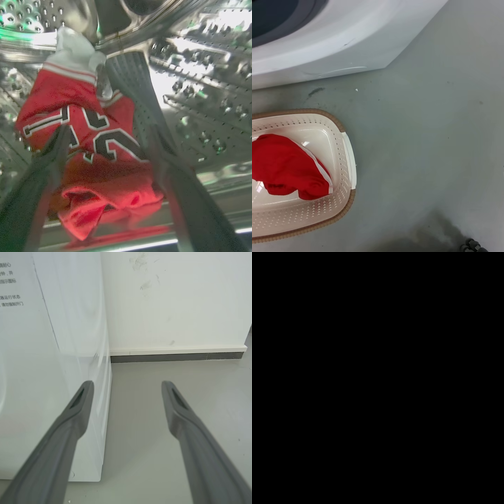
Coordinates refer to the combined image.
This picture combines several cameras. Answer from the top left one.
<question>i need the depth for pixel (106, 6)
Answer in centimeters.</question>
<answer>28.1 centimeters</answer>
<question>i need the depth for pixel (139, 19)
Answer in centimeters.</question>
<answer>31.0 centimeters</answer>
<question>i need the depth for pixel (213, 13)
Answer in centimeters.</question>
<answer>28.3 centimeters</answer>
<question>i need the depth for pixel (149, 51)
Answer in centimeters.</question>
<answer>32.2 centimeters</answer>
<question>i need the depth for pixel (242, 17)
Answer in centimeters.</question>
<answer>26.0 centimeters</answer>
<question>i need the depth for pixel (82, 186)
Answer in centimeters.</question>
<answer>13.3 centimeters</answer>
